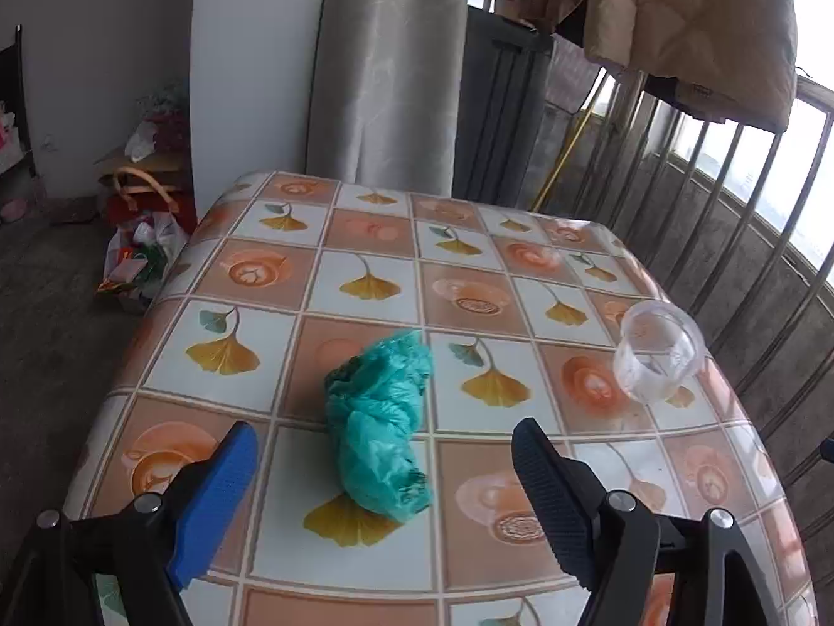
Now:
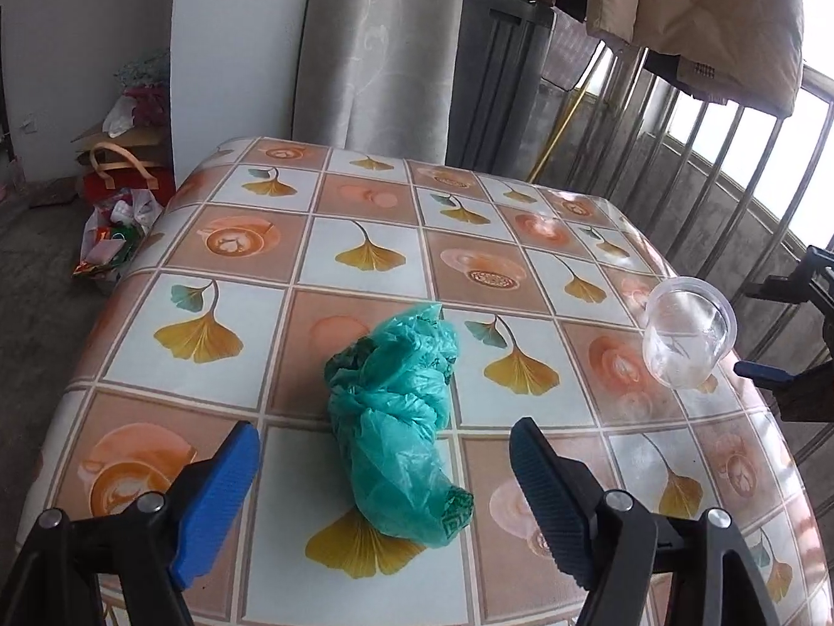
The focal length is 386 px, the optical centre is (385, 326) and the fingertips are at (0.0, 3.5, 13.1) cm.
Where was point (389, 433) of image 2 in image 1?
[366, 428]
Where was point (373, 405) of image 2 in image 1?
[357, 408]
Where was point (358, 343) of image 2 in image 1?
[350, 360]
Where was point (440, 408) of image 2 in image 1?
[413, 413]
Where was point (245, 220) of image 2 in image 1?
[262, 253]
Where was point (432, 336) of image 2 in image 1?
[406, 356]
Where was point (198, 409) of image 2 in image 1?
[223, 411]
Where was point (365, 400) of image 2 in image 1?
[352, 404]
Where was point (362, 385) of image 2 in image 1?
[351, 393]
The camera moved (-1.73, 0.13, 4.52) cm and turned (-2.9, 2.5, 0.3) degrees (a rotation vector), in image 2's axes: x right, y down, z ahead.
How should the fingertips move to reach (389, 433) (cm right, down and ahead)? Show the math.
Same point in image 1: (366, 428)
Lens distortion: small
Corrected for the turn = (366, 428) rotated by (2.9, -2.5, -0.3) degrees = (350, 408)
Parallax in x = 350 − 389 = -39 px
Pixels from centre = 350 − 385 = -35 px
Depth = (focal length × move right − pixels from centre × move ahead) / parallax = (386 × (-1.73) − (-35) × 4.52) / (-39) = (-667.78 − (-158.2)) / (-39) = -509.58 / (-39) = 13.1 cm
Right of the camera = (x − centre x) × depth / focal length = (389 − 385) × 13.1 / 386 = 0.1 cm
Down from the camera = (y − centre y) × depth / focal length = (433 − 326) × 13.1 / 386 = 3.6 cm
From the fingertips = (right, down, depth) − fingertips = (0.1, 3.6, 13.1) − (0.0, 3.5, 13.1) = (0.1, 0.1, 0.0) cm
Between the fingers? yes
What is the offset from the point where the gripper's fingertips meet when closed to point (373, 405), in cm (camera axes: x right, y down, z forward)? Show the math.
Same point in image 1: (357, 408)
Lens distortion: small
Corrected for the turn = (357, 408) rotated by (2.9, -2.5, -0.3) degrees = (341, 388)
Parallax in x = 341 − 373 = -32 px
Pixels from centre = 341 − 385 = -44 px
Depth = (focal length × move right − pixels from centre × move ahead) / parallax = (386 × (-1.73) − (-44) × 4.52) / (-32) = (-667.78 − (-198.88)) / (-32) = -468.9 / (-32) = 14.7 cm
Right of the camera = (x − centre x) × depth / focal length = (373 − 385) × 14.7 / 386 = -0.5 cm
Down from the camera = (y − centre y) × depth / focal length = (405 − 326) × 14.7 / 386 = 3.0 cm
From the fingertips = (right, down, depth) − fingertips = (-0.5, 3.0, 14.7) − (0.0, 3.5, 13.1) = (-0.5, -0.5, 1.6) cm
Between the fingers? no
